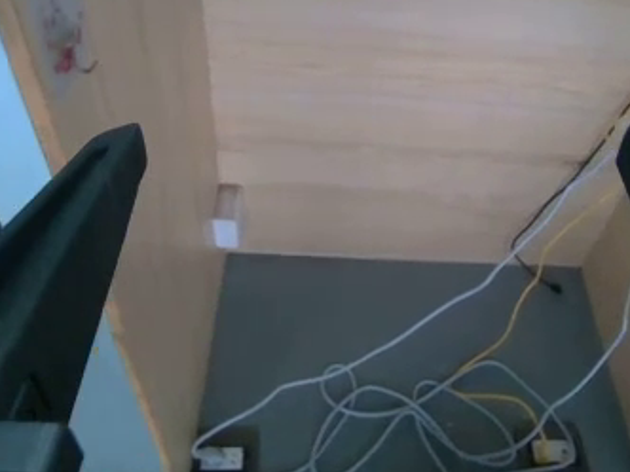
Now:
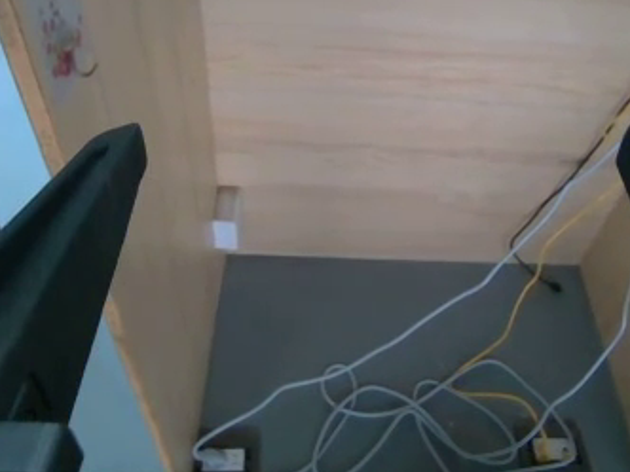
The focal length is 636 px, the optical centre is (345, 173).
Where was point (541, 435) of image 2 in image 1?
[541, 436]
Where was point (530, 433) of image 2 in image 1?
[529, 434]
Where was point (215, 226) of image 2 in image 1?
[215, 224]
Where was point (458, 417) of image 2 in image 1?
[457, 418]
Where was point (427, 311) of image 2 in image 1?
[428, 312]
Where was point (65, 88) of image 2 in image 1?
[66, 84]
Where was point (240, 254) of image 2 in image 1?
[240, 253]
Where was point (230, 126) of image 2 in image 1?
[232, 124]
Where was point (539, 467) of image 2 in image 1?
[538, 468]
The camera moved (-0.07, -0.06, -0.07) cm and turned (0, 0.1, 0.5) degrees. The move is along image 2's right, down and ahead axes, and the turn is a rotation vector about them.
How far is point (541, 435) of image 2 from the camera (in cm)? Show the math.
Match in image 1: (541, 436)
Lens distortion: small
Without the rotation = (541, 436) rotated by (0, -0.1, -0.5) degrees = (542, 434)
Parallax in x = 542 - 541 = 1 px, too small to triangulate
Depth by eye ≈ 108.7 cm
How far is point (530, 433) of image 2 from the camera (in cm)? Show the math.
Match in image 1: (529, 434)
Lens distortion: small
Without the rotation = (529, 434) rotated by (0, -0.1, -0.5) degrees = (530, 432)
Parallax in y = 432 - 433 = -1 px, too small to triangulate
Depth by eye ≈ 109.0 cm
